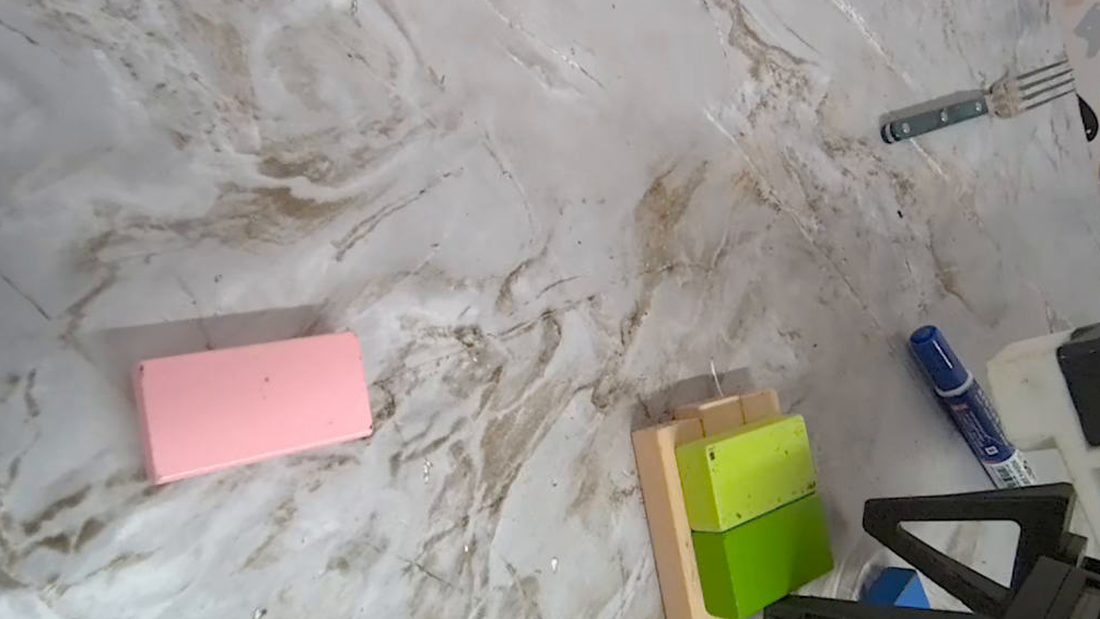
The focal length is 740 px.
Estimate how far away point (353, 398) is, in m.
0.214
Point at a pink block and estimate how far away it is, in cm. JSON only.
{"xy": [255, 403], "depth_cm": 20.0}
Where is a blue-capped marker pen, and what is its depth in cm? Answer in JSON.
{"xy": [962, 406], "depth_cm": 40.2}
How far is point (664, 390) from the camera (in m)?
0.302
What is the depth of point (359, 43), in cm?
25.0
